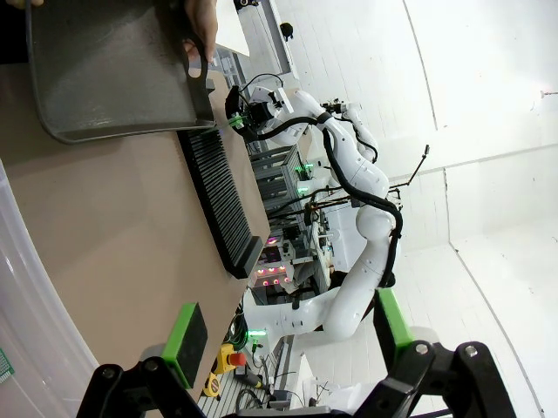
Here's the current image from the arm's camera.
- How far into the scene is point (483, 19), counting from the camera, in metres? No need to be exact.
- approx. 3.2 m
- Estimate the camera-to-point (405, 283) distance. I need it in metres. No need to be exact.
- approx. 4.2 m
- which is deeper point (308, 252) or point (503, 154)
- point (503, 154)
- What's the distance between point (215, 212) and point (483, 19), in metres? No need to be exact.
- approx. 4.8 m
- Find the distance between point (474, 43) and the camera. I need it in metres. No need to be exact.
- approx. 3.3 m
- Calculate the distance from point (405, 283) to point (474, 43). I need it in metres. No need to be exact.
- approx. 3.6 m
